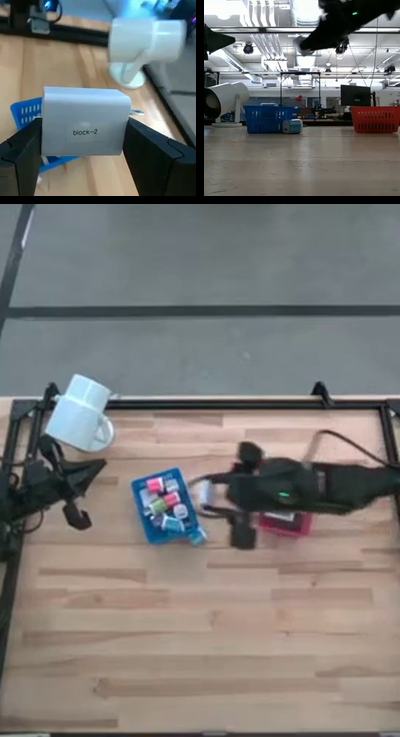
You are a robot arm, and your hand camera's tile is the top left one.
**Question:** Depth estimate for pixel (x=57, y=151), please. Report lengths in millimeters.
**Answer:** Maybe 92 mm.

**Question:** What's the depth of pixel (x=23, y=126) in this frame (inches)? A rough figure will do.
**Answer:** It's 11 in away.

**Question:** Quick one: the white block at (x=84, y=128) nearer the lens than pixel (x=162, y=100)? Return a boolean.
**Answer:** True

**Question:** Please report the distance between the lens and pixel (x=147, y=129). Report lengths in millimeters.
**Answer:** The camera is 91 mm from pixel (x=147, y=129).

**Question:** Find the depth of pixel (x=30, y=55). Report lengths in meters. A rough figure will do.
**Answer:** The camera is 0.43 m from pixel (x=30, y=55).

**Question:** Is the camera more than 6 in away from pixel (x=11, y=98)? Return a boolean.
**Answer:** True

